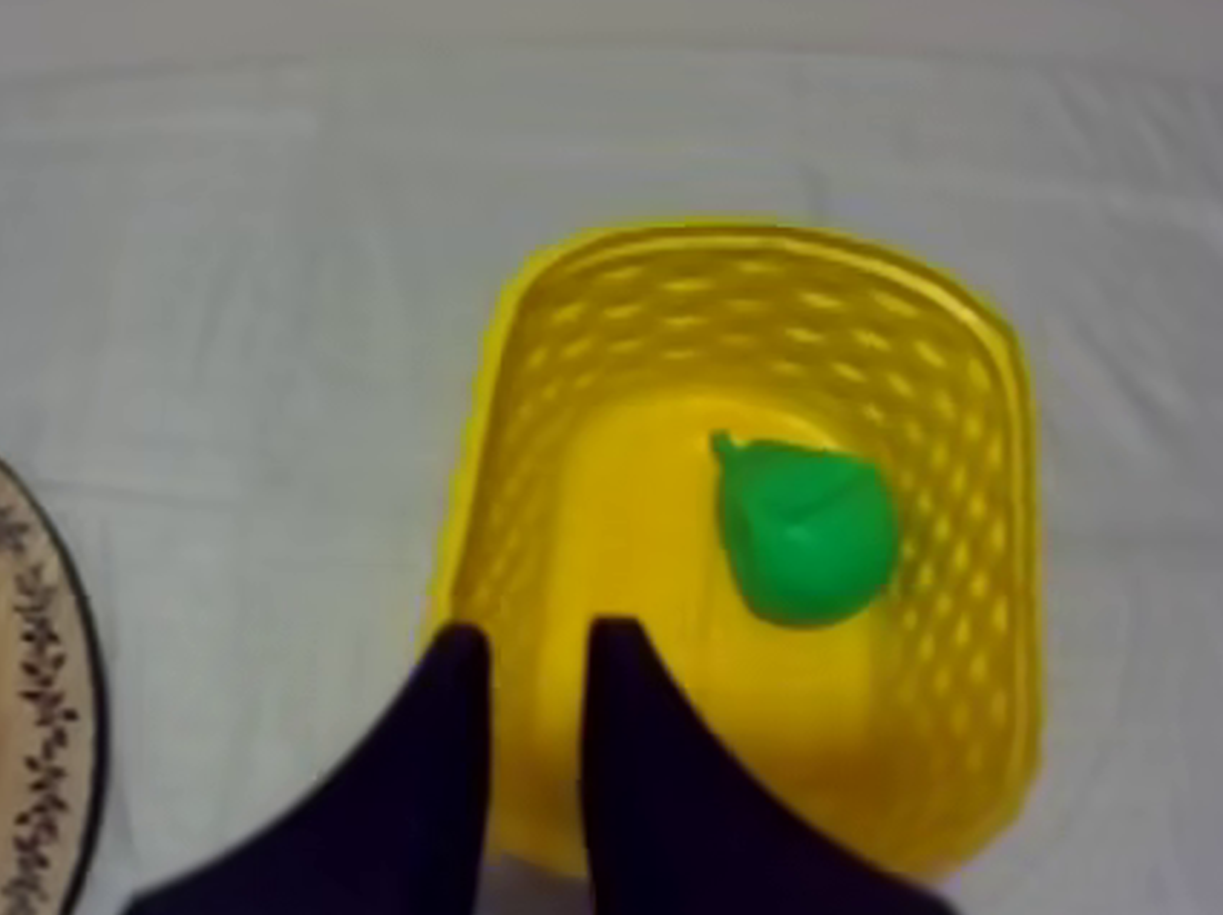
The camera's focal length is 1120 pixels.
Operator: Tell me how wide the pear located at 804,525 is. Answer in millimeters.
Robot: ~63 mm
Operator: Please tell me the depth of the yellow basket located at 732,248 as seen from the camera. Answer in millimeters.
Robot: ~371 mm
